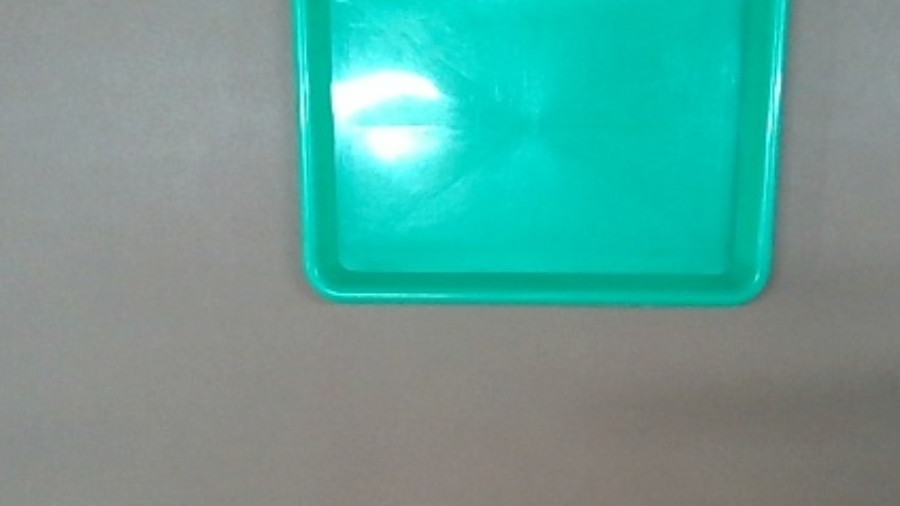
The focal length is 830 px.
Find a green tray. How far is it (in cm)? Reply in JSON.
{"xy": [539, 283], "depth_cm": 61.3}
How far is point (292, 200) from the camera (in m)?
0.617
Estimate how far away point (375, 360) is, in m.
0.641
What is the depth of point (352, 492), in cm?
66.5
